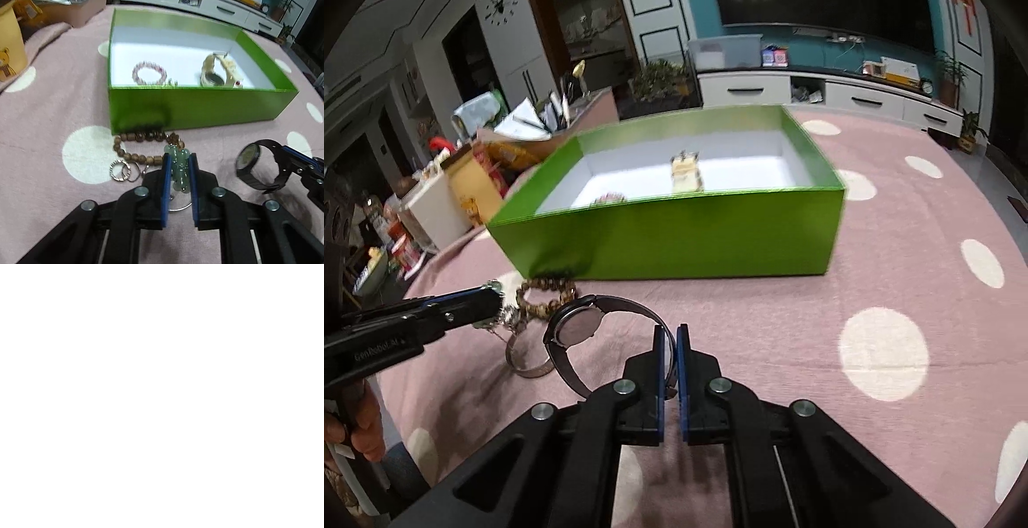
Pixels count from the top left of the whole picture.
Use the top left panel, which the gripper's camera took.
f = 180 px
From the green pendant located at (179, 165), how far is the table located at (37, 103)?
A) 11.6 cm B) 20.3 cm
B)
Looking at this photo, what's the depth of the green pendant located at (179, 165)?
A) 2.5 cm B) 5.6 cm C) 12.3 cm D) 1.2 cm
C)
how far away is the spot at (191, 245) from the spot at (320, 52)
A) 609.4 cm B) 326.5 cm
B)
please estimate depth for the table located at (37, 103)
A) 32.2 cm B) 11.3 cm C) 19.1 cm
C)
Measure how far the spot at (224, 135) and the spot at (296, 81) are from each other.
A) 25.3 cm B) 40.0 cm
B)
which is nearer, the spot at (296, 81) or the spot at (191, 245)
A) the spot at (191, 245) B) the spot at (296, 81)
A)
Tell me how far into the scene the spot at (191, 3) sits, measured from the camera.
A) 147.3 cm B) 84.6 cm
A)
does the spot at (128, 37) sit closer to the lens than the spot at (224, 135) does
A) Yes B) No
B)
